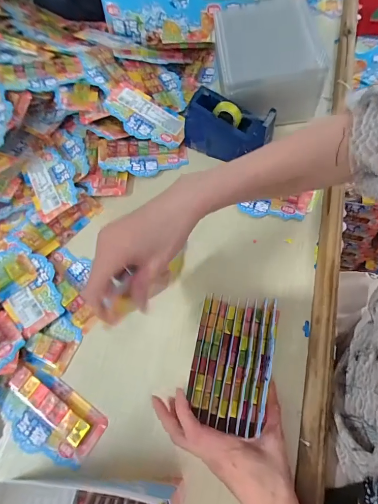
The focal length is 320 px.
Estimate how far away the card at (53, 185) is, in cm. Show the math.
Opposite edges: (41, 150), (64, 211)
Real span ≈ 10.4 cm
Span in pixels = √((64 - 41)² + (211 - 150)²) = 65 px
Depth = focal length × real span / span in pixels = 320 × 10.4 / 65 = 51.2 cm
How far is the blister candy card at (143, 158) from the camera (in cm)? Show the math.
Opposite edges: (97, 149), (188, 163)
Real span ≈ 15.0 cm
Span in pixels = √((188 - 97)² + (163 - 149)²) = 92 px
Depth = focal length × real span / span in pixels = 320 × 15.0 / 92 = 52.2 cm
